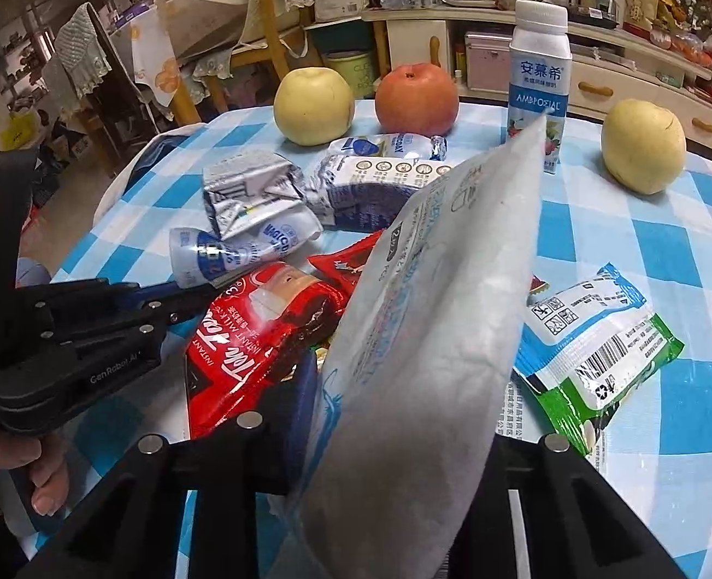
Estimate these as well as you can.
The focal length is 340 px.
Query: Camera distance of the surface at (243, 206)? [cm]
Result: 18.7 centimetres
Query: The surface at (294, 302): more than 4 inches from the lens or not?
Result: yep
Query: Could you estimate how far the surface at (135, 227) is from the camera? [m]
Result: 0.292 metres
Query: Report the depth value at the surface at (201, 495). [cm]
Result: 5.3 centimetres
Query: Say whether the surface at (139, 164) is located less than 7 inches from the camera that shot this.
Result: nope
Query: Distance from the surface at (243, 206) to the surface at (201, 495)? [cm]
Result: 16.6 centimetres
